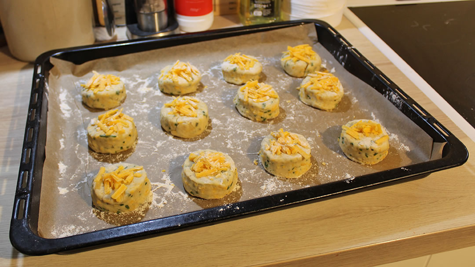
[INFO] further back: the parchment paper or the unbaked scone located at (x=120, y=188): parchment paper
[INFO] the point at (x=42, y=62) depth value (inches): 25.8
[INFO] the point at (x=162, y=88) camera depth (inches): 27.2
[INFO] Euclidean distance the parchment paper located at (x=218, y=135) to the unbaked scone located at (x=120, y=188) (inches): 6.0
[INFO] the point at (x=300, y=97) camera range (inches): 27.2
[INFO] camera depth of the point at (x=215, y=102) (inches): 27.0
